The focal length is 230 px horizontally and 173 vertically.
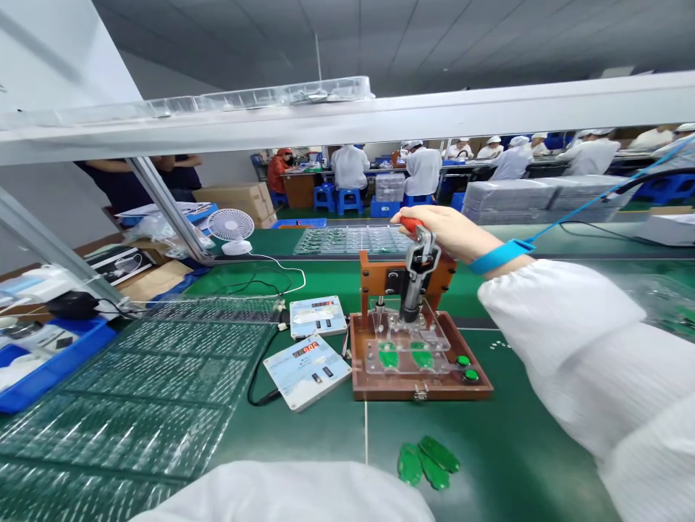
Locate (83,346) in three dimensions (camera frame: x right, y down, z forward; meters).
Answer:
(-0.542, 0.233, 0.439)

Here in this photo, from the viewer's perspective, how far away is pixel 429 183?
3.249m

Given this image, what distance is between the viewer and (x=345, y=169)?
335.1 centimetres

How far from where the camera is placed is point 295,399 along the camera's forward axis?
343 mm

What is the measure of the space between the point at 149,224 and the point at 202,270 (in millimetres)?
290

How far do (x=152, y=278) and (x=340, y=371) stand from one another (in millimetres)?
791

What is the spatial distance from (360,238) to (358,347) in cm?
67.8

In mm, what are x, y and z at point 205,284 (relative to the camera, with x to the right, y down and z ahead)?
(-570, 128, 887)

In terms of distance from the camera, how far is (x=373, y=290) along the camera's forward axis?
1.066 feet

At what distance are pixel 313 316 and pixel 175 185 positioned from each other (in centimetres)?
247.3

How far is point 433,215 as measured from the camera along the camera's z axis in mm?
259

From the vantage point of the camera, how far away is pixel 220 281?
0.914 m

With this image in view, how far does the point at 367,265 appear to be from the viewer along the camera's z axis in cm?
30.5

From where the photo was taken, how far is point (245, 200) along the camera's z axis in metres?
1.987

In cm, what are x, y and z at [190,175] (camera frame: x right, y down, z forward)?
(-155.3, -112.0, 216.6)

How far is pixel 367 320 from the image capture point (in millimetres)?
389
